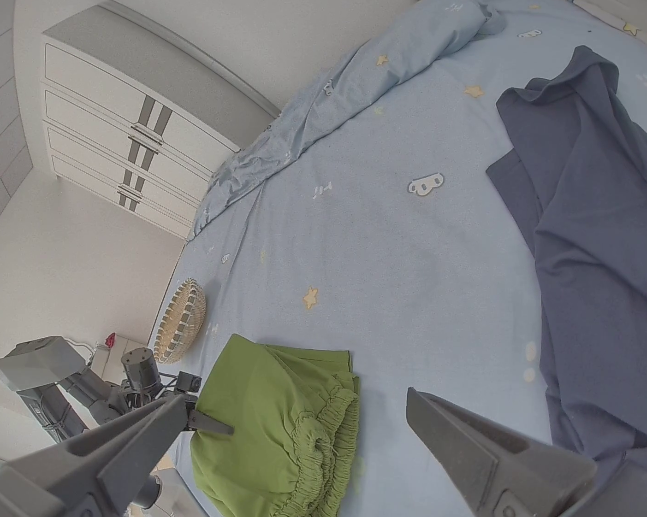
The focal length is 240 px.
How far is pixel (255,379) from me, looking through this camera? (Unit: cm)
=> Around 26.8 centimetres
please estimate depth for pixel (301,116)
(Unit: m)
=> Around 0.672 metres
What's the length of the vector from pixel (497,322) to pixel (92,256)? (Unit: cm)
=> Around 318.0 centimetres
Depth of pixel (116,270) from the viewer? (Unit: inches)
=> Around 82.2 inches
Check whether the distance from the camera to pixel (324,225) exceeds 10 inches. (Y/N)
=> Y
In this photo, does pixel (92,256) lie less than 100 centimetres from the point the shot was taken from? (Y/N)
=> N
